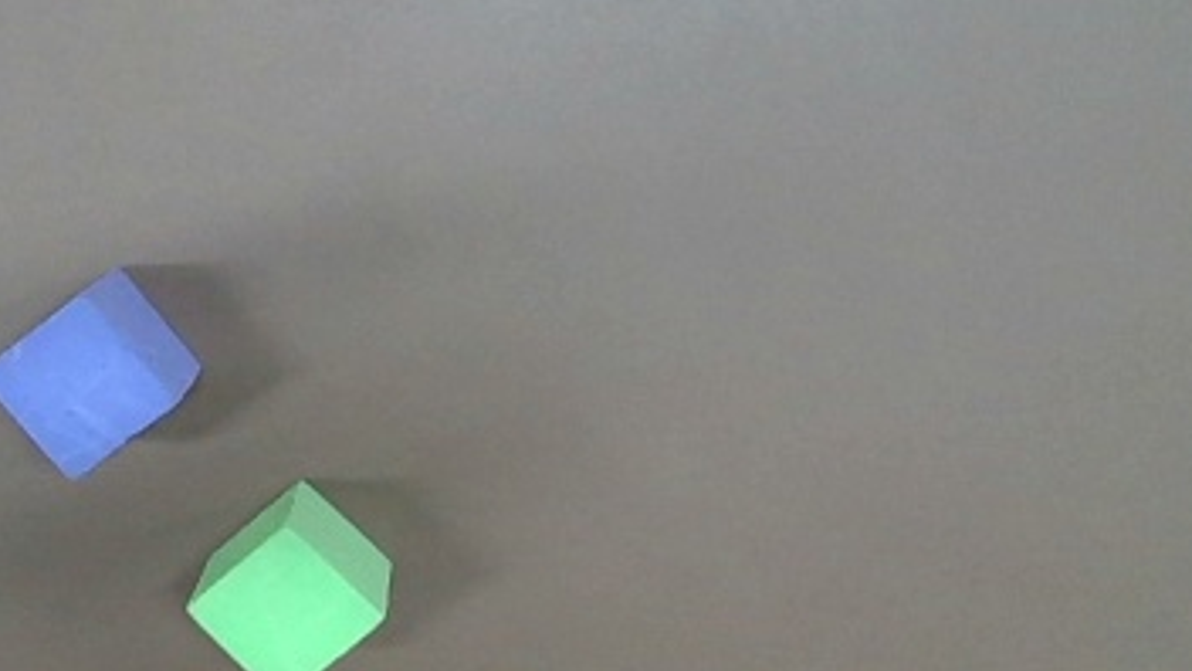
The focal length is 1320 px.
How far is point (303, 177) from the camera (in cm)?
58.0
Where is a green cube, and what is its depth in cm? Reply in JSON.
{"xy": [292, 587], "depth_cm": 54.9}
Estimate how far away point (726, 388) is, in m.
0.591
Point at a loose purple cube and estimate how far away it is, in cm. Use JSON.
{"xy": [93, 371], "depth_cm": 53.7}
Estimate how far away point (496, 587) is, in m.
0.611
